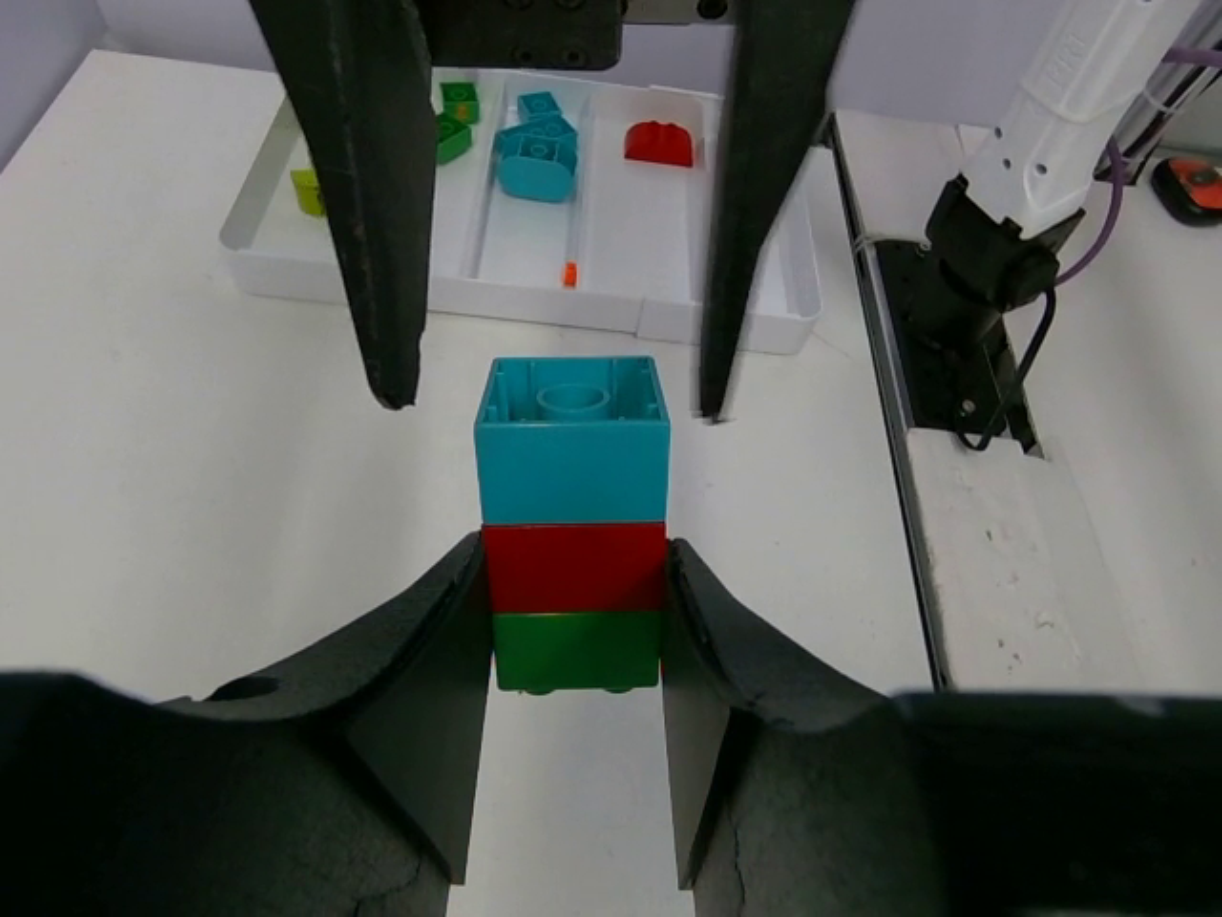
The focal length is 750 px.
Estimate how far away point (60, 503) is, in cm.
44.4
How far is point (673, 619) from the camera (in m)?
0.118
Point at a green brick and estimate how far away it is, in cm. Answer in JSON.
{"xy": [575, 650], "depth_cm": 14.1}
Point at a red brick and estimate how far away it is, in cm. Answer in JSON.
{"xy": [573, 545], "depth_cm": 13.0}
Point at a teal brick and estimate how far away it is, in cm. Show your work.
Position in the image: (573, 444)
Opposite edges: (476, 441), (669, 441)
Apparent size = 669 - 476 = 193 px
Physical size ≈ 3.1 cm
Distance = focal length * physical size / apparent size = 750 * 3.1 / 193 = 12.0 cm
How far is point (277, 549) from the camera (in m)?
0.448
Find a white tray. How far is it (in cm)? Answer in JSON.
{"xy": [275, 264], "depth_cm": 51.9}
